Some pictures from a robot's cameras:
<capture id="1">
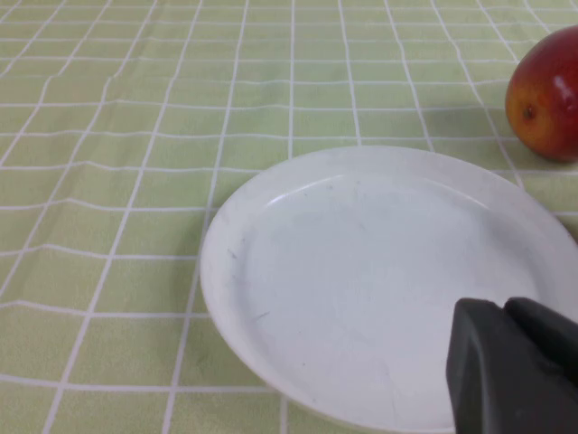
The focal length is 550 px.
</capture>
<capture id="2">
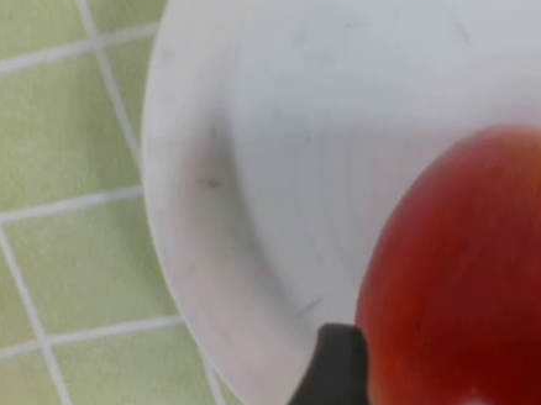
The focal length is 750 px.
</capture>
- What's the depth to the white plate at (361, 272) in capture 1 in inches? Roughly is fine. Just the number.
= 11
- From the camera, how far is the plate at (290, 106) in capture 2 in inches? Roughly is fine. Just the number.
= 8
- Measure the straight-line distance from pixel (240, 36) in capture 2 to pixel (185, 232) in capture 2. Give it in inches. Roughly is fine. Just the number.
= 2
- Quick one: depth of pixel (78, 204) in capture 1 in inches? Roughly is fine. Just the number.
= 13
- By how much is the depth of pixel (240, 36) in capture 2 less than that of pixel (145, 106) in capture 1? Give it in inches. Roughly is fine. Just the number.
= 9
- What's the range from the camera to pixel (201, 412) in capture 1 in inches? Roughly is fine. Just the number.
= 9
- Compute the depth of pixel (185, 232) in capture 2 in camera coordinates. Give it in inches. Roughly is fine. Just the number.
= 8
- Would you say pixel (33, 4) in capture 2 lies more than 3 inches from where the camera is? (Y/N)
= Y
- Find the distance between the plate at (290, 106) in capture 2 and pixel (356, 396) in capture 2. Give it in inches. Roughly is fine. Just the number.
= 5
